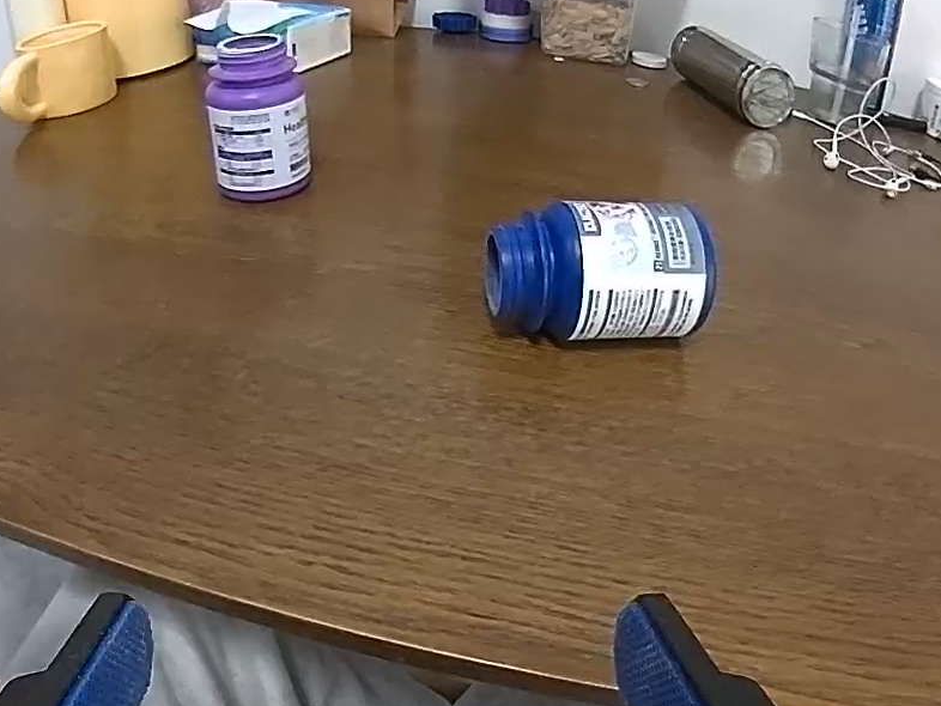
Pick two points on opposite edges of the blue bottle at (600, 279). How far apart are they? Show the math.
Physical size ≈ 6.0 cm
Edges: (600, 201), (600, 339)
Apparent size = 339 - 201 = 138 px
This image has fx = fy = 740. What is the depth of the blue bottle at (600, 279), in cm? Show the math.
Depth = focal length * physical size / apparent size = 740 * 6.0 / 138 = 32.2 cm
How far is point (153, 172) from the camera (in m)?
0.493
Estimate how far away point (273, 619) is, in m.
0.235
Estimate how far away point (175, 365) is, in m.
0.328
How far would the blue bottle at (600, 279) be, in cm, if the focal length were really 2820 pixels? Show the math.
Depth = focal length * physical size / apparent size = 2820 * 6.0 / 138 = 122.6 cm
